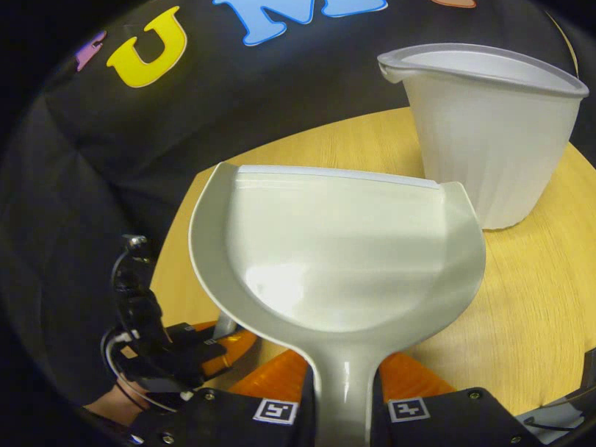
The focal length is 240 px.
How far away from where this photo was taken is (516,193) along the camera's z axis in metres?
0.152

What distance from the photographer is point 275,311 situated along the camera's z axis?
0.146 m

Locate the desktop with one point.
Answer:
(552, 292)

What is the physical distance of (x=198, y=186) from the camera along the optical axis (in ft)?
2.095

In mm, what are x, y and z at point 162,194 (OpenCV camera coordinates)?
(-528, -132, 794)

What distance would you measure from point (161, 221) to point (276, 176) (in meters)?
0.903

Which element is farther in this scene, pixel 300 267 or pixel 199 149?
pixel 199 149

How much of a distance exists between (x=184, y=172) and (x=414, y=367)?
81.4 cm

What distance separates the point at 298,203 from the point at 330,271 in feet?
0.208

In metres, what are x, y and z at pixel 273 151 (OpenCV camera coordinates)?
(-0.065, -0.201, 0.556)

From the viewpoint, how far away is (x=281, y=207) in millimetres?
180

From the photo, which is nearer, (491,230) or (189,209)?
(491,230)

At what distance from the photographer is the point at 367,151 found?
411 millimetres

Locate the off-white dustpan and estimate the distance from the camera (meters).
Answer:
(339, 255), 0.161 meters

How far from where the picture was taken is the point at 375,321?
13.4 cm

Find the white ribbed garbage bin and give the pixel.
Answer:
(493, 137)

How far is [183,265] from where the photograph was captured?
0.435 metres

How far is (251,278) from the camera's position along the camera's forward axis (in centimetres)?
15.9

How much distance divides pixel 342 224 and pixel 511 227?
0.228 metres

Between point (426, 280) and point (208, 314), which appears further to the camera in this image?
point (208, 314)
